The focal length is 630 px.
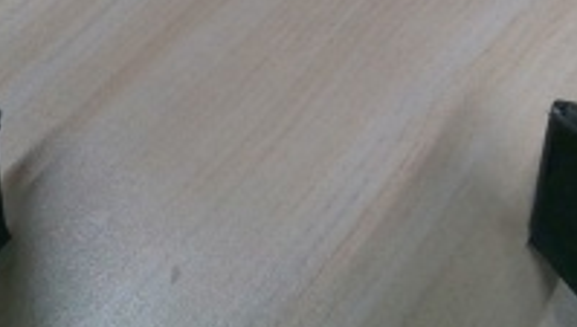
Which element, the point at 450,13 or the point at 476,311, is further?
the point at 450,13

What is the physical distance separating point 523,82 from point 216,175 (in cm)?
5.9

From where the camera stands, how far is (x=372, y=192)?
4.27 inches

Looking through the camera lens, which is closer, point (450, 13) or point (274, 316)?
point (274, 316)

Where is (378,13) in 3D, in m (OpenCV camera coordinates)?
(0.017, -0.029, 0.122)

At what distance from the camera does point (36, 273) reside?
9.6 centimetres

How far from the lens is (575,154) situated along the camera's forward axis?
0.085m

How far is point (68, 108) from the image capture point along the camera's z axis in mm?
106

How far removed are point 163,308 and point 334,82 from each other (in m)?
0.049

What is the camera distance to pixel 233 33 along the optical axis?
0.382ft

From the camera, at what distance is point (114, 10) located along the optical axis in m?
0.115

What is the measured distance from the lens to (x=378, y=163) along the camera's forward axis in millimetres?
110

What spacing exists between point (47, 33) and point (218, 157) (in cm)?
4.0

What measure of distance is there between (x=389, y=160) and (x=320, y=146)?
0.039ft

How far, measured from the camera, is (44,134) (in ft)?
0.342

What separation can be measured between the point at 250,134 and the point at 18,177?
0.040 meters

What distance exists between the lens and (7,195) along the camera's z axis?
0.327 ft

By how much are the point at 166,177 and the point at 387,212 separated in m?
0.037

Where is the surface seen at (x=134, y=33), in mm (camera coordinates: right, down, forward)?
(-29, -24, 114)

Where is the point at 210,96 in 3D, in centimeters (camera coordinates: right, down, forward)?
(-1.4, -1.2, 11.1)

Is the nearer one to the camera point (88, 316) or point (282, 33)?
point (88, 316)
